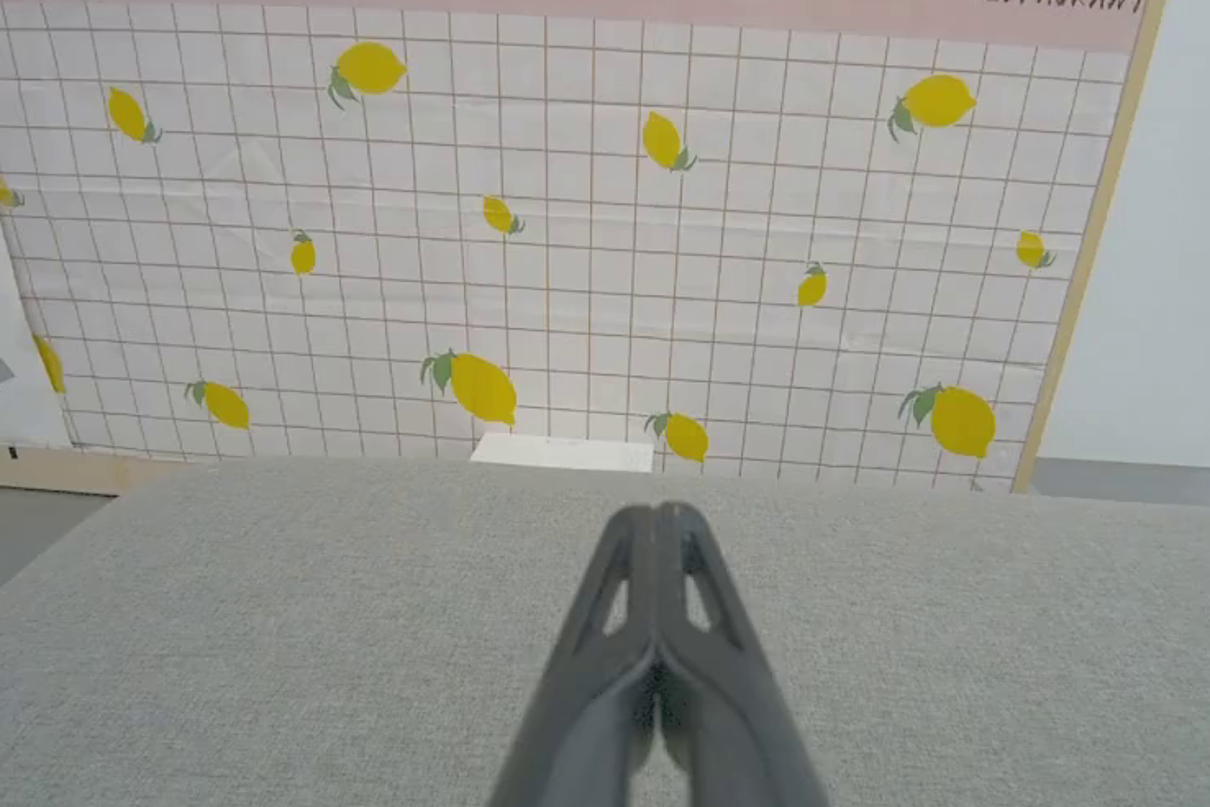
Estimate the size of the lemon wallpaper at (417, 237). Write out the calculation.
True size: about 126.4 cm
Edge pixels: (4, 222), (1073, 263)
Size in the image = sqrt((1073 - 4)^2 + (263 - 222)^2) = 1070 px
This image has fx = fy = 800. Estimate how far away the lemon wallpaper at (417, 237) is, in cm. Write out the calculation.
Depth = focal length * true size / size in the image = 800 * 126.4 / 1070 = 94.5 cm
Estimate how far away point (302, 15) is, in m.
0.819
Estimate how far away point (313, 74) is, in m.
0.848
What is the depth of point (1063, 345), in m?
0.925
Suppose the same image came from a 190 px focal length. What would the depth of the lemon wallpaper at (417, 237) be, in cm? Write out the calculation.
Depth = focal length * true size / size in the image = 190 * 126.4 / 1070 = 22.4 cm
